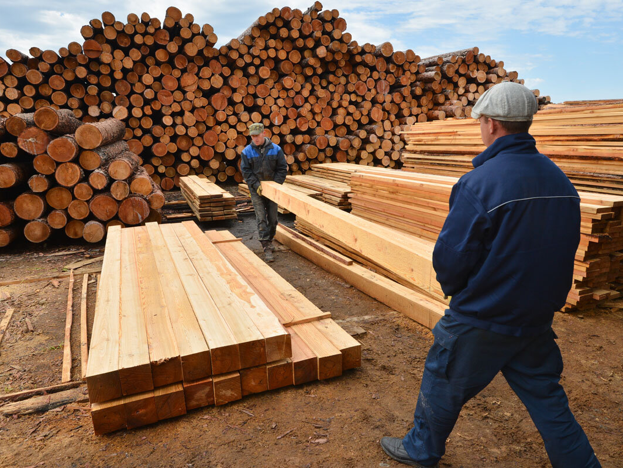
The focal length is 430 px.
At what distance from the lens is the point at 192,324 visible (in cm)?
305

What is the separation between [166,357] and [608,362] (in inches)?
138

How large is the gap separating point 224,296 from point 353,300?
1917 mm

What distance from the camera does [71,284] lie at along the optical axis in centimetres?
535

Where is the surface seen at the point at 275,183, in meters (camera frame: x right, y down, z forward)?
(-0.47, -0.65, 5.53)

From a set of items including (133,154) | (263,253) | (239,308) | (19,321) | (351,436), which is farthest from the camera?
(133,154)

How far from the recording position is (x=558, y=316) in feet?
14.1

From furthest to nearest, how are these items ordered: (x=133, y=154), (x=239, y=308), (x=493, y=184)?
1. (x=133, y=154)
2. (x=239, y=308)
3. (x=493, y=184)

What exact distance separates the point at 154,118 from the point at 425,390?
10434 mm

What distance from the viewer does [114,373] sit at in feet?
8.48

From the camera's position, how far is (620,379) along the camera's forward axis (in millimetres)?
3290

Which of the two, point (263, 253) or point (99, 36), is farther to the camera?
point (99, 36)

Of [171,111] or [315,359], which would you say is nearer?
[315,359]

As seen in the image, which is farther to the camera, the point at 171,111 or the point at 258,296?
the point at 171,111

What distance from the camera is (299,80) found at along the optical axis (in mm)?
11195

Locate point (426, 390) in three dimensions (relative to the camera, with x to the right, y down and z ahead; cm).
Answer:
(59, 80, 217)

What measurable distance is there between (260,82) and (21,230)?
6.48m

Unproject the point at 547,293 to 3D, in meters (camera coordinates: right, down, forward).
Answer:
(1.06, 0.27, 1.89)

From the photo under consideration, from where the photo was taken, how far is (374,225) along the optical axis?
10.0 feet

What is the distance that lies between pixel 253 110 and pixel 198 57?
5.98ft

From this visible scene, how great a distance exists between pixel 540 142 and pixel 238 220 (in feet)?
18.8

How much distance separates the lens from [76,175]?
6871mm

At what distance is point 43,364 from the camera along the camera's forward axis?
3.67 metres
